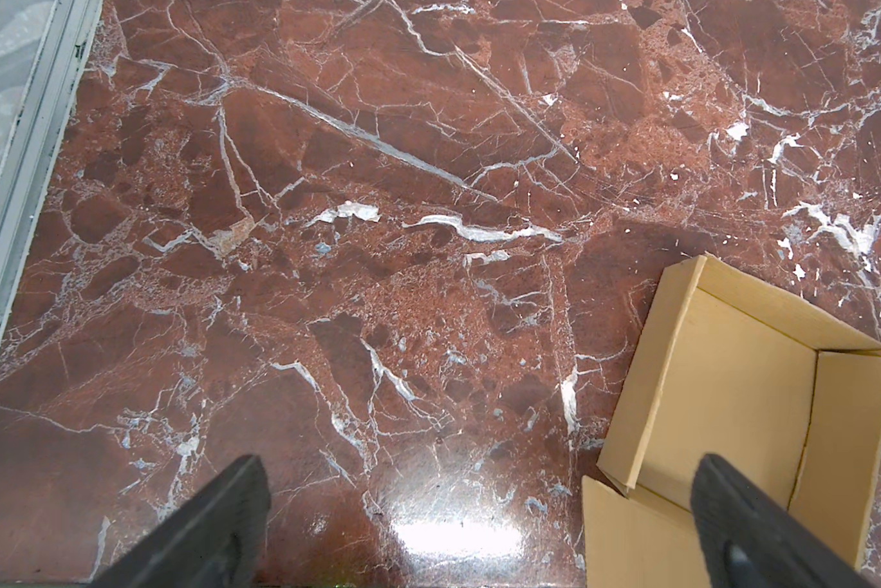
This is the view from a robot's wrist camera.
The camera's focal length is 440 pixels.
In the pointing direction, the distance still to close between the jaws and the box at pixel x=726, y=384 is 7 inches.
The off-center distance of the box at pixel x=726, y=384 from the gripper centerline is 8 inches right.
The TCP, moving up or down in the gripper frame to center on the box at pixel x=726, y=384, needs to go 6 inches down.
